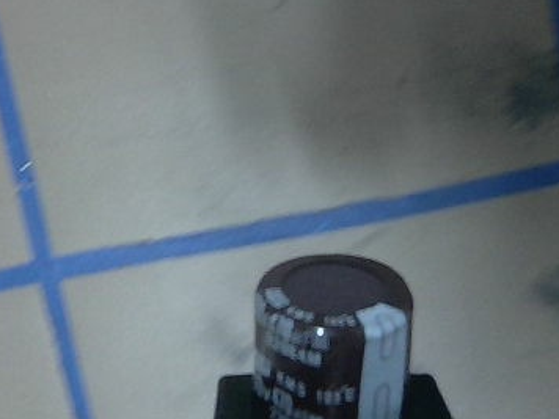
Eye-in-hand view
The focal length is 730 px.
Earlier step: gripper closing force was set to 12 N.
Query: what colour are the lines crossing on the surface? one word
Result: Blue
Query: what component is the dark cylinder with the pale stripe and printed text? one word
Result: Capacitor
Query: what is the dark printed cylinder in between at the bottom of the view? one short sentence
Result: It is between the two black gripper fingers.
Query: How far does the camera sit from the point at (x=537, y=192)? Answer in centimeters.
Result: Roughly 31.4 centimeters from the viewpoint.
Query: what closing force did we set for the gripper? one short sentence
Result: The gripper closing force was set to 12 N.
